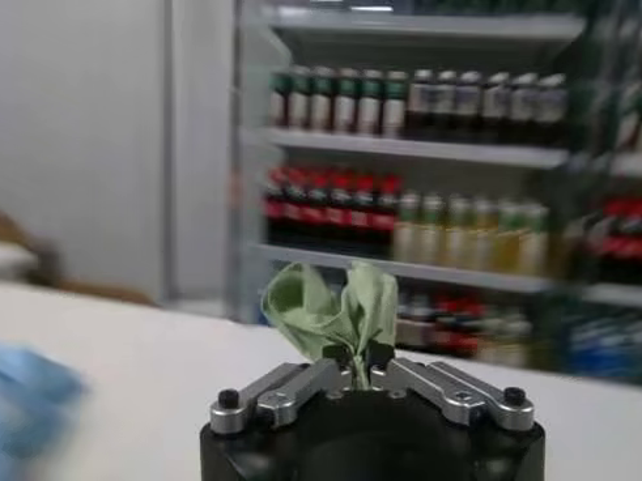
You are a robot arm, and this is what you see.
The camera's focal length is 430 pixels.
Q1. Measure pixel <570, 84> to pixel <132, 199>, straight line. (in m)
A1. 1.94

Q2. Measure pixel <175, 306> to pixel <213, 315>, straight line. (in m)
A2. 0.24

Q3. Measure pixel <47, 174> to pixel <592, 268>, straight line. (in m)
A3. 2.46

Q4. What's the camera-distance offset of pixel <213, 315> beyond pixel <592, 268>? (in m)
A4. 1.04

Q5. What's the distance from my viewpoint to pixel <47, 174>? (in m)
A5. 2.26

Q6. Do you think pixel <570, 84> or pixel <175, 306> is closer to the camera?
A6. pixel <570, 84>

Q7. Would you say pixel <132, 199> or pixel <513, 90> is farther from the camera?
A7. pixel <132, 199>

